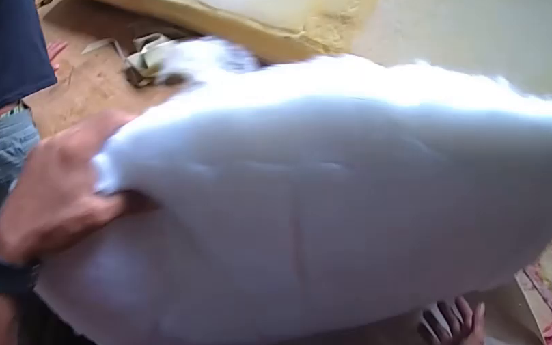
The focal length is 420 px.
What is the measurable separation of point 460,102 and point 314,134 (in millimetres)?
110

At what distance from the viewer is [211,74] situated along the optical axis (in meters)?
0.34

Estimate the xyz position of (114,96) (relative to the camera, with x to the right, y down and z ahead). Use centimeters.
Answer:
(-41.7, -20.8, 103.0)

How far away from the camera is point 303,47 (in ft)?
2.73

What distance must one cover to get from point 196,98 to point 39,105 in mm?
998

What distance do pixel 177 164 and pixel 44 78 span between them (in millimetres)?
777

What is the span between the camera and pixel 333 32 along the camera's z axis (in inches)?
32.59

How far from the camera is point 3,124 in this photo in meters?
0.74

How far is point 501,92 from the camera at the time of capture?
0.29m

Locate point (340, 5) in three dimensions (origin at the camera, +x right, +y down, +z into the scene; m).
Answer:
(0.142, -0.357, 0.837)

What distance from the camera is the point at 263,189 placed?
30.5cm

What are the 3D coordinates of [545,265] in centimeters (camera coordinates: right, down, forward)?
(55.5, 16.7, 71.1)

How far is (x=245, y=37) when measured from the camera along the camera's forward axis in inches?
34.63

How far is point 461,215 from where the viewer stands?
0.32 meters

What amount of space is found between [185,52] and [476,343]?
52.4 centimetres

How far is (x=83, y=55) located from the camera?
1167mm
